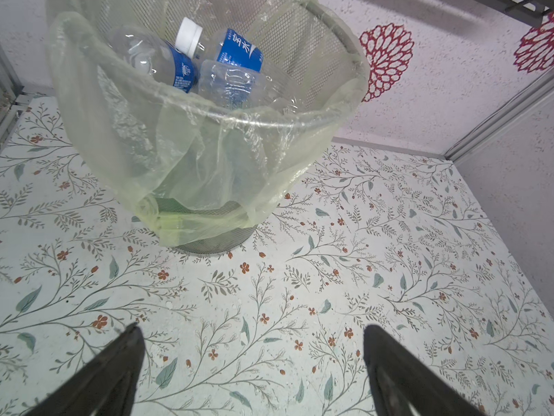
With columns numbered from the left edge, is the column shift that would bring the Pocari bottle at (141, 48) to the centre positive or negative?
Positive.

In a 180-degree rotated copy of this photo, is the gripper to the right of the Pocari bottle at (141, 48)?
No.

